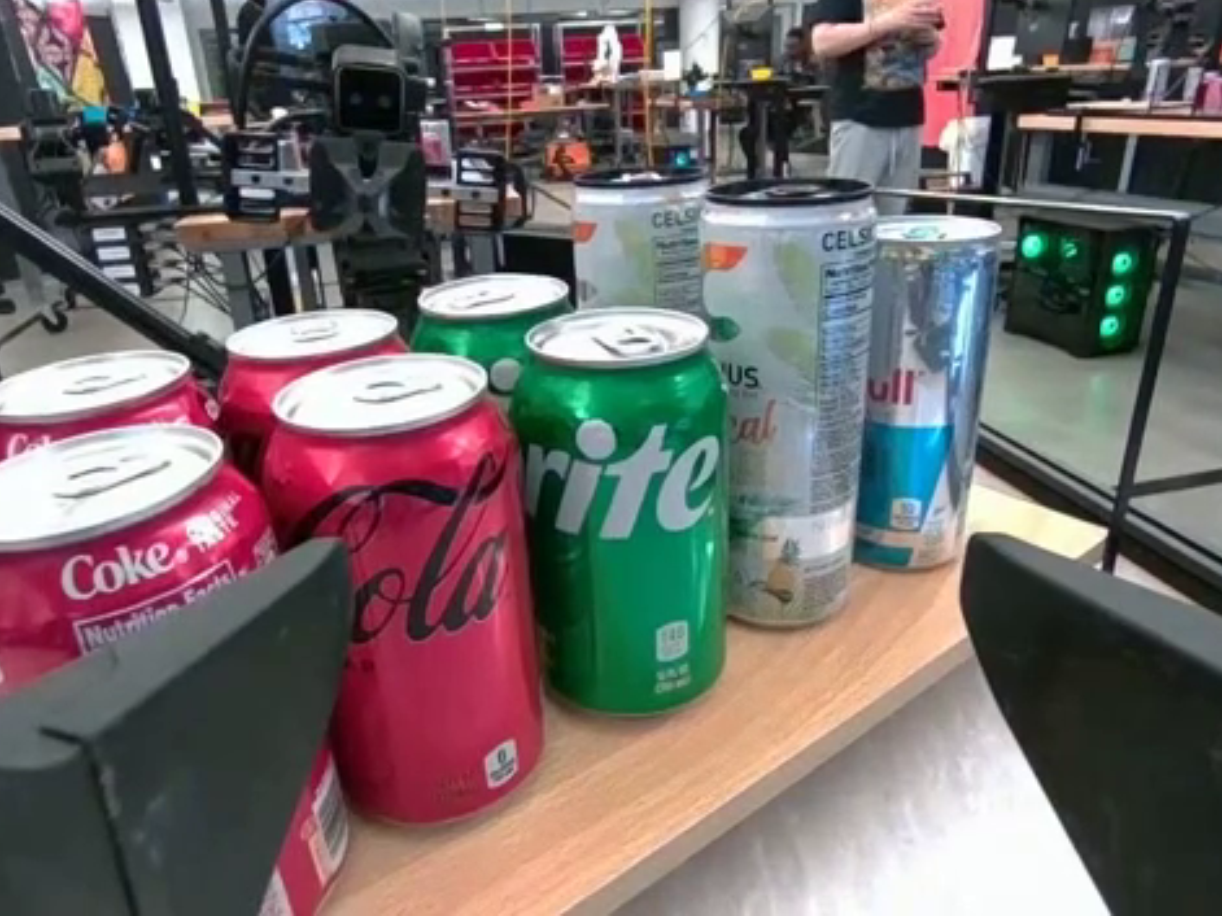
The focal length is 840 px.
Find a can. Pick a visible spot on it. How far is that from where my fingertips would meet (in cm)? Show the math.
Where the fingertips would meet: at (663, 592), depth ≈ 10.9 cm
Can: at (618, 400), depth ≈ 23.3 cm
Forward = object depth - fingertip depth = 23.3 - 10.9 = 12.4 cm
Right of the fingertips ≈ 0.0 cm
Down from the fingertips ≈ -3.2 cm
Straight-line distance = √(forward² + right² + down²) = √(12.4² + 0.0² + (-3.2)²) = 12.8 cm
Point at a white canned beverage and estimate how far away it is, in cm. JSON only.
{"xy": [784, 227], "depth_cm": 25.8}
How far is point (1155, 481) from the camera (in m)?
2.495
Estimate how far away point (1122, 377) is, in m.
3.179
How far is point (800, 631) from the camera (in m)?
0.315
